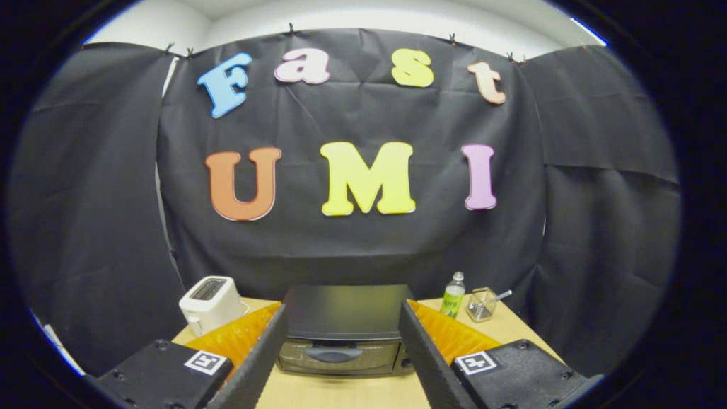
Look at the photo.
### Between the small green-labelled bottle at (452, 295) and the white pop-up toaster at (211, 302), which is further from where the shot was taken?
The small green-labelled bottle, by depth.

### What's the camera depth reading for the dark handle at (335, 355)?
Its depth is about 33.0 cm.

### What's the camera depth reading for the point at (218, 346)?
I'd say 7.0 cm.

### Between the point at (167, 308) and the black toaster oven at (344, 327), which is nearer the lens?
The black toaster oven at (344, 327).

